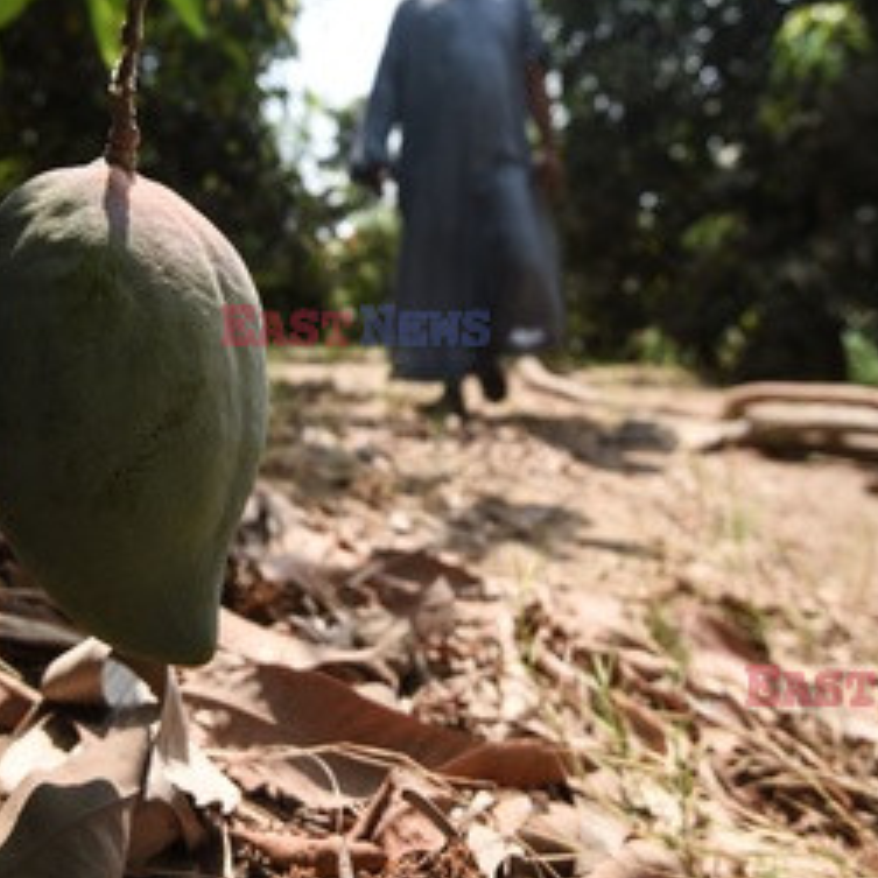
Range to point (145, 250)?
Roughly 36.2cm.

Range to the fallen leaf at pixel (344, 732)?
Roughly 46.5cm.

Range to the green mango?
Roughly 35.2cm.

